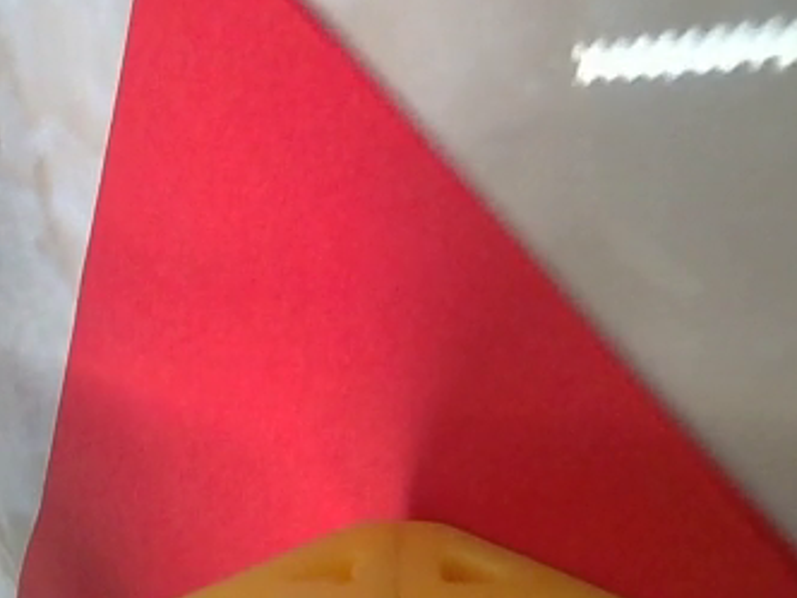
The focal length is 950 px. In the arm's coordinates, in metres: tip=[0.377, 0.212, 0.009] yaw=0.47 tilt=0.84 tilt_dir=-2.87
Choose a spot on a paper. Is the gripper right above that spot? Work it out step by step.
Paper: pixel (282, 323)
Going straight down, the gripper lands at: (405, 568)
Gap right in the image ≈ -0.017 m
Gap up in the image ≈ 0.021 m
Image right, in the arm's axes = (cos(yaw), sin(yaw)) = (cos(0.47), sin(0.47)) = (0.892, 0.453)
Image up, in the arm's axes = (-sin(yaw), cos(yaw)) = (-0.453, 0.892)
Move = gap right × image right + gap up × image up = -0.017 × (0.892, 0.453) + 0.021 × (-0.453, 0.892) = (-0.025, 0.011) m
New position = tip + move = (0.377, 0.212) + (-0.025, 0.011) = (0.352, 0.223) m
Distance to move = √((-0.025)² + 0.011²) = 0.027 m
Lined up (within 0.02 m)? 0.027 ≥ 0.02, so no
